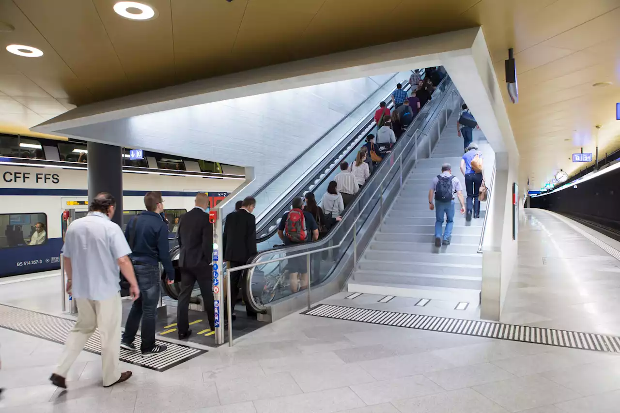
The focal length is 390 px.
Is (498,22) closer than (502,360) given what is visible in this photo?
Yes

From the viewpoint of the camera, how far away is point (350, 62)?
3756mm

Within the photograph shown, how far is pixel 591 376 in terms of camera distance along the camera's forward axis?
3.56 metres

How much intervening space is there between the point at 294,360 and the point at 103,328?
71.3 inches

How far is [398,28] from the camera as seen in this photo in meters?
3.44

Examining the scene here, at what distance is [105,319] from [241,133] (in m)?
7.01

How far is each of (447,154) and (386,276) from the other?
6.53 meters

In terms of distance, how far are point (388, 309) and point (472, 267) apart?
2138 millimetres

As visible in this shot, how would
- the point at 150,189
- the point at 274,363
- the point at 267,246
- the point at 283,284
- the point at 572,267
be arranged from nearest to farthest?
the point at 274,363 < the point at 283,284 < the point at 267,246 < the point at 572,267 < the point at 150,189

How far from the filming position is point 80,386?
11.5 feet

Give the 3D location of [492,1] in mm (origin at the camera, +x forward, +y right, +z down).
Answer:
(2889, 1342, -1511)

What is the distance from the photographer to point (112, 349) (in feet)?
11.4

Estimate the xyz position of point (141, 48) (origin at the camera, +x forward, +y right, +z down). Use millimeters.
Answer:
(3850, -1655, -1553)

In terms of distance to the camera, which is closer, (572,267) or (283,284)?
(283,284)

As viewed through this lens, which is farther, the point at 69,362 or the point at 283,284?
the point at 283,284

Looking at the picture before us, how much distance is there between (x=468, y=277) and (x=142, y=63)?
599 centimetres

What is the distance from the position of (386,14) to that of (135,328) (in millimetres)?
4143

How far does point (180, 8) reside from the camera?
10.0 feet

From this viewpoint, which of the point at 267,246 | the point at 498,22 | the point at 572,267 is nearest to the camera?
the point at 498,22

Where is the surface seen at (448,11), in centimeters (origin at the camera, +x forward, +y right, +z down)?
(309, 109, -154)

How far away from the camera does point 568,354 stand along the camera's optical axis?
13.5 ft

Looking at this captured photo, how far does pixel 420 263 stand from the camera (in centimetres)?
752

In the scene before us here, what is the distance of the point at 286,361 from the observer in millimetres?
3980
